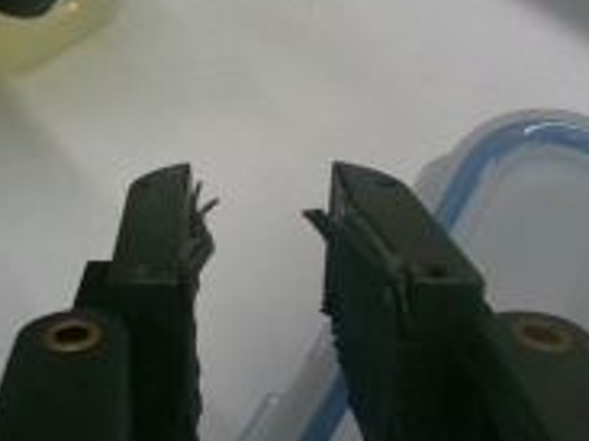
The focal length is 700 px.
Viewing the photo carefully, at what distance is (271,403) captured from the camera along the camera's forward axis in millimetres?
178

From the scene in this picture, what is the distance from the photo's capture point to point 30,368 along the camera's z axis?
0.211 feet

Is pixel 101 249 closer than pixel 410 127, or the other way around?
pixel 101 249

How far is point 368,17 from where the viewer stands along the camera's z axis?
24.3 cm

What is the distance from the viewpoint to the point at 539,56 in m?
0.23

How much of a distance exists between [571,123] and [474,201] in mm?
42

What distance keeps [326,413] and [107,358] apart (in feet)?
0.39

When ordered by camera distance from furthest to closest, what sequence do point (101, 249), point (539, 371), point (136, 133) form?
point (136, 133) > point (101, 249) > point (539, 371)

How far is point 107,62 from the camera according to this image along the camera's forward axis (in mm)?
233

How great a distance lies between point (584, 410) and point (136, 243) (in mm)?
50

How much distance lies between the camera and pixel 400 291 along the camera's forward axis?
0.264 feet

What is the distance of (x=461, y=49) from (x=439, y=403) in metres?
0.18

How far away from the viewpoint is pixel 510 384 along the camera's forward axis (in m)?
0.07

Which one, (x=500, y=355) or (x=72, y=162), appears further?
(x=72, y=162)

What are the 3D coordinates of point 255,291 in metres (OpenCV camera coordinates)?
(-0.011, 0.019, 0.193)

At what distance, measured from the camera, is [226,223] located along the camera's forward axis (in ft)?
0.67

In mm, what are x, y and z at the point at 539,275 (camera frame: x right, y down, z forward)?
(64, 14, 197)

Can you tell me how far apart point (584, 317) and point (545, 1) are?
11.4cm

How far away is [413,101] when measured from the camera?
22.6 cm

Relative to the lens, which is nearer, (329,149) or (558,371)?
(558,371)

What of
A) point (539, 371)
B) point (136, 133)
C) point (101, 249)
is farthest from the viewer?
point (136, 133)

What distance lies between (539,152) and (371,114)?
0.05 meters

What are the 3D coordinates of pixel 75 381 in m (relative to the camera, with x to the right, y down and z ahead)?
(-0.020, 0.015, 0.063)
